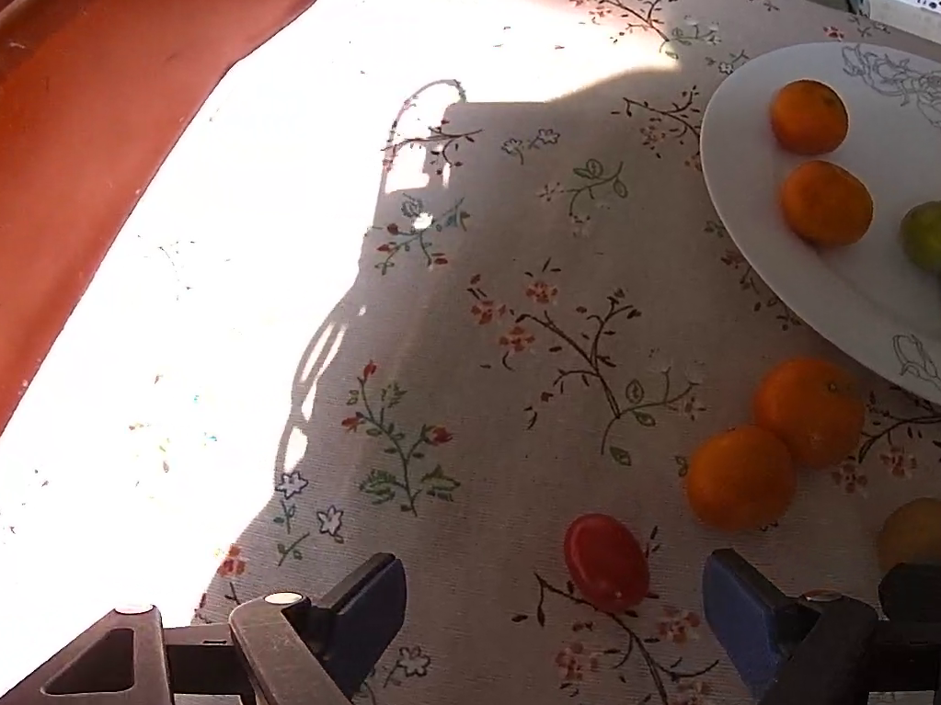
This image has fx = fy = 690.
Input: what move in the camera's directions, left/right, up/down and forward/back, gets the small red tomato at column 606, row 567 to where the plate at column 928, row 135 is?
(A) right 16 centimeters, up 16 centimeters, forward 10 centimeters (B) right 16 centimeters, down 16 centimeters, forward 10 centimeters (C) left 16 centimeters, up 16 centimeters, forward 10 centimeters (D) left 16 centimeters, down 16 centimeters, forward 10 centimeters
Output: (A)
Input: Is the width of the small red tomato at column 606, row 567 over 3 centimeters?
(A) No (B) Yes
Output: (A)
